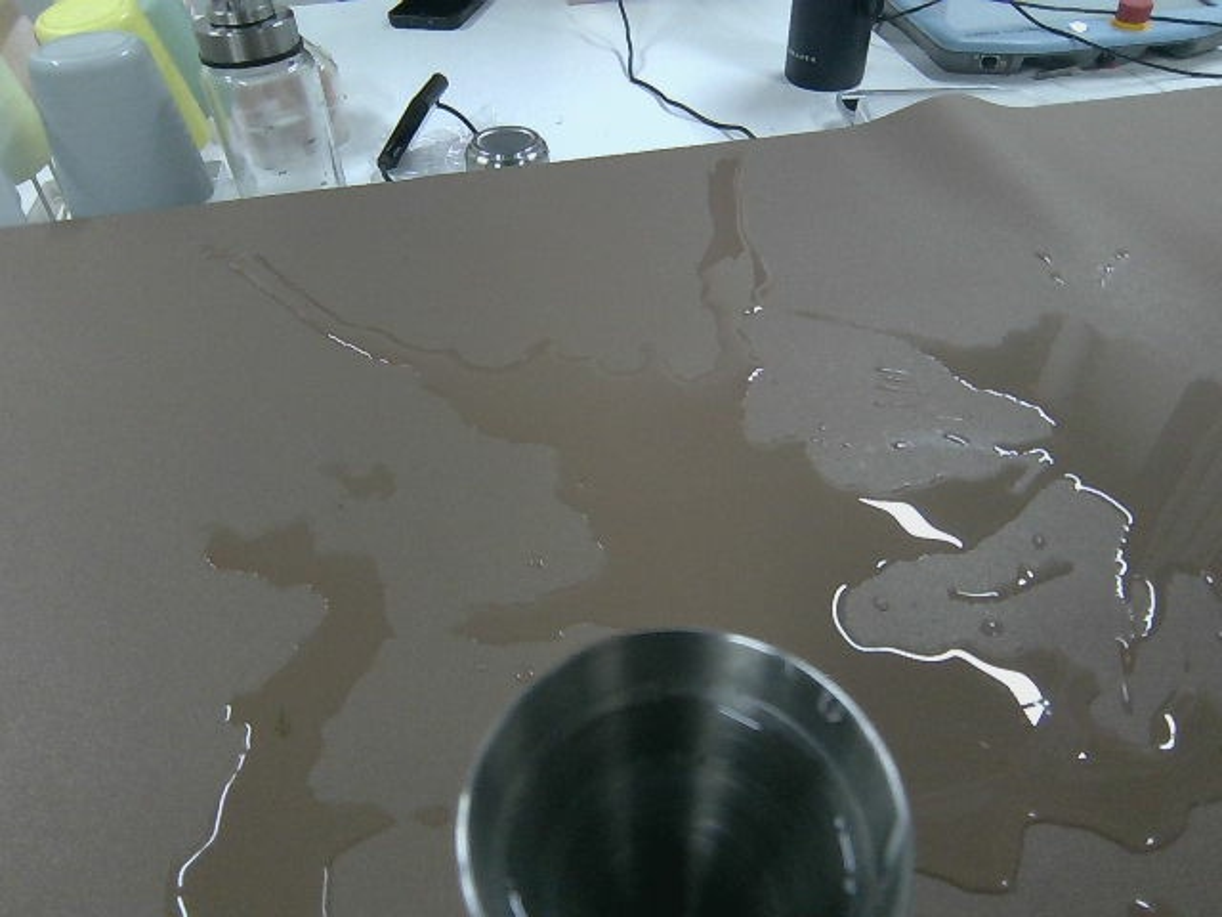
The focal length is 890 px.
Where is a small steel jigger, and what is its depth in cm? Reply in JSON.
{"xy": [684, 793], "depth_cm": 12.0}
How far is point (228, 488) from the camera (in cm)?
29.6
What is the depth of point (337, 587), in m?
0.264
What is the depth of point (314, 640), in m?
0.251
